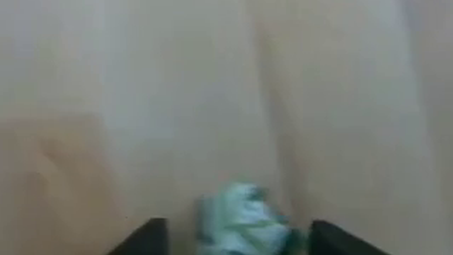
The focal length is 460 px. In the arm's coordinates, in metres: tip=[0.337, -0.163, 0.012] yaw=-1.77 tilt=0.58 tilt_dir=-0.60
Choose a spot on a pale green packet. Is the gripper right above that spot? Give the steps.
Pale green packet: at (247, 235)
Where the gripper would land: (234, 240)
Error right in the image: about 0.003 m
Error up in the image: about 0.002 m
Image right, in the arm's axes = (cos(yaw), sin(yaw)) = (cos(-1.77), sin(-1.77)) = (-0.198, -0.980)
Image up, in the arm's axes = (-sin(yaw), cos(yaw)) = (0.980, -0.198)
Move = error right * image right + error up * image up = 0.003 * (-0.198, -0.980) + 0.002 * (0.980, -0.198) = (0.001, -0.003) m
New position = tip + move = (0.337, -0.163) + (0.001, -0.003) = (0.338, -0.166) m
Distance to move = sqrt(0.001^2 + (-0.003)^2) = 0.003 m
Lined up (within 0.02 m)? 0.003 < 0.02, so yes
